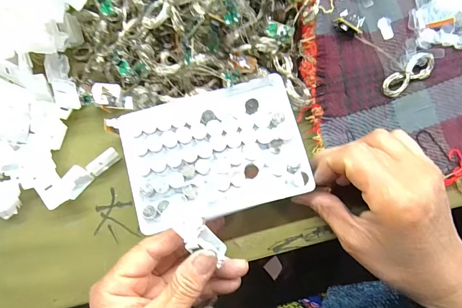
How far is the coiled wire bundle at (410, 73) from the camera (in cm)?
25.9
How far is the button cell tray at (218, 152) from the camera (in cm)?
24.8
